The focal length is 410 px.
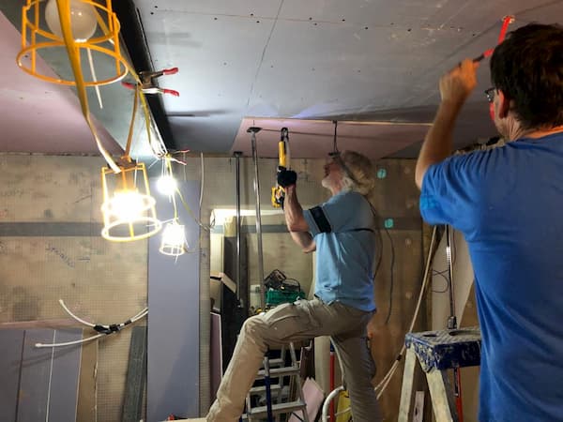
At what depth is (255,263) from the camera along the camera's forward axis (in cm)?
480

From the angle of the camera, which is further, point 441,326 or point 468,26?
point 441,326

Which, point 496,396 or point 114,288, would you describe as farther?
point 114,288

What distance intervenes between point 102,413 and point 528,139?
10.8ft

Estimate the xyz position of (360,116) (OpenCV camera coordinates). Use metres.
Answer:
(0.48, -0.57, 2.46)

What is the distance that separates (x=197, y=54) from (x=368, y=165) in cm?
124

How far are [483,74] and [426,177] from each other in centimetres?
124

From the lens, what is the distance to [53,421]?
2836 mm

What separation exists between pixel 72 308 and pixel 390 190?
275 centimetres

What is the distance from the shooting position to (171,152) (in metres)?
2.89

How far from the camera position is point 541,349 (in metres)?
0.78

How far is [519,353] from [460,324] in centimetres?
240

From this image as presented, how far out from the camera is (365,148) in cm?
319

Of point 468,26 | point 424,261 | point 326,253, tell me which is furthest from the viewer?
point 424,261

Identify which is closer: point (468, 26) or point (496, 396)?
point (496, 396)

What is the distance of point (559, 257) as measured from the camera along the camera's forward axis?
2.53 feet

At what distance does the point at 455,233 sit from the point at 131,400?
279 cm

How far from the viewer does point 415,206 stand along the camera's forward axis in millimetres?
3611

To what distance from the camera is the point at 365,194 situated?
2447 millimetres

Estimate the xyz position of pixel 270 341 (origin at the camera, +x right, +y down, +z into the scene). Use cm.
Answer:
(-5, 63, 196)

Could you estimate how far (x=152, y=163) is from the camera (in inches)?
122

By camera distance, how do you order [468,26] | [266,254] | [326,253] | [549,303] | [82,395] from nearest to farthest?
[549,303]
[468,26]
[326,253]
[82,395]
[266,254]

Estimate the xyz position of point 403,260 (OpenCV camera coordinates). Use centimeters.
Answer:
(107, 43, 356)
